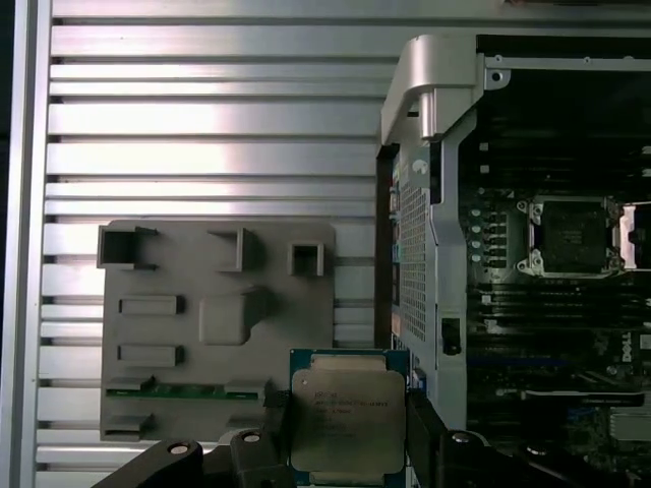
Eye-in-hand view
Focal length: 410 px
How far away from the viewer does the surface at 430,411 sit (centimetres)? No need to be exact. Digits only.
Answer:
14
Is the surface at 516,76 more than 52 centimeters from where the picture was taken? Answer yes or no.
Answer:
No
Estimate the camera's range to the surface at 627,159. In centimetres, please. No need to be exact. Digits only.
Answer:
37
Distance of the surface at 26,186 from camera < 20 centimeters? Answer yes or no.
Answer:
No
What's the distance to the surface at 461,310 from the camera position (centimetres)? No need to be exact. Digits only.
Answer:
22
